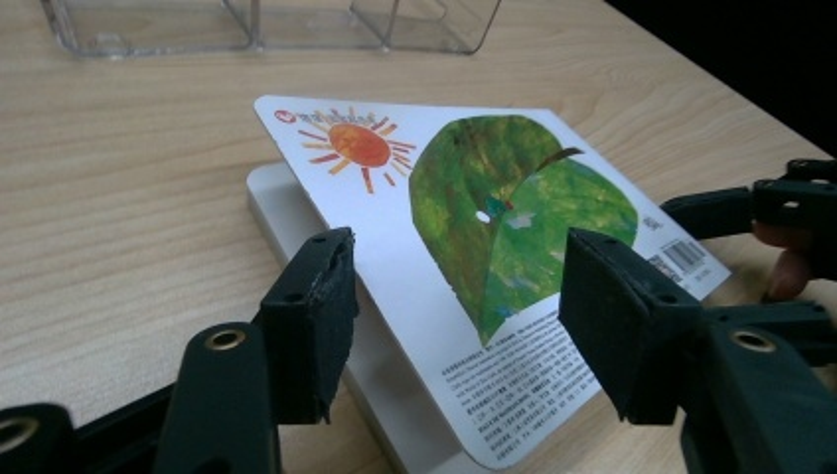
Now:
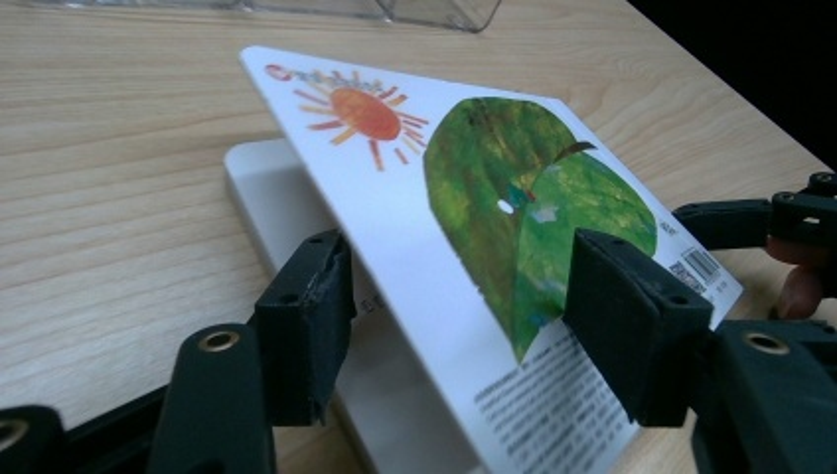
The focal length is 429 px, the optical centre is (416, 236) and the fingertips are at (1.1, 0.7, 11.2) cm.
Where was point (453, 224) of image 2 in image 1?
[433, 234]
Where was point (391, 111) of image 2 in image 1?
[382, 140]
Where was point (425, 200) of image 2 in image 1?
[409, 216]
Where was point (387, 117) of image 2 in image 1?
[379, 146]
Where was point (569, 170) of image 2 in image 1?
[551, 178]
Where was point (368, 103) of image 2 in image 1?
[361, 135]
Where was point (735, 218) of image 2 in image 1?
[718, 207]
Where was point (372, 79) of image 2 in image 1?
[366, 113]
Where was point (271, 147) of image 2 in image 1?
[284, 168]
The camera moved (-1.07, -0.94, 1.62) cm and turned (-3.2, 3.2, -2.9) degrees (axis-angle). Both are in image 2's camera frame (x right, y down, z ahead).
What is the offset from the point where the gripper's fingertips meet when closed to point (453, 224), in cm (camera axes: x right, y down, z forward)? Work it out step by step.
In image 1: (433, 234)
Lens distortion: small
With the camera's turn undone = (433, 234) rotated by (3.2, -3.2, 2.9) degrees = (410, 210)
Parallax in x = 410 - 453 = -43 px
Pixels from centre = 410 - 416 = -6 px
Depth = (focal length * move right - pixels from centre * move ahead) / parallax = (429 * (-1.07) - (-6) * 1.62) / (-43) = (-459.03 - (-9.72)) / (-43) = -449.31 / (-43) = 10.4 cm
Right of the camera = (x - centre x) * depth / focal length = (453 - 416) * 10.4 / 429 = 0.9 cm
Down from the camera = (y - centre y) * depth / focal length = (224 - 236) * 10.4 / 429 = -0.3 cm
Offset = (right, down, depth) - fingertips = (0.9, -0.3, 10.4) - (1.1, 0.7, 11.2) = (-0.2, -1.0, -0.8) cm
Between the fingers? maybe
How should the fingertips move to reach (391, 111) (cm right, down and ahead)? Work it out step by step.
In image 1: (382, 140)
Lens distortion: small
With the camera's turn undone = (382, 140) rotated by (3.2, -3.2, 2.9) degrees = (363, 112)
Parallax in x = 363 - 391 = -28 px
Pixels from centre = 363 - 416 = -53 px
Depth = (focal length * move right - pixels from centre * move ahead) / parallax = (429 * (-1.07) - (-53) * 1.62) / (-28) = (-459.03 - (-85.86)) / (-28) = -373.17 / (-28) = 13.3 cm
Right of the camera = (x - centre x) * depth / focal length = (391 - 416) * 13.3 / 429 = -0.8 cm
Down from the camera = (y - centre y) * depth / focal length = (111 - 236) * 13.3 / 429 = -3.9 cm
Offset = (right, down, depth) - fingertips = (-0.8, -3.9, 13.3) - (1.1, 0.7, 11.2) = (-1.9, -4.6, 2.1) cm
Between the fingers? no
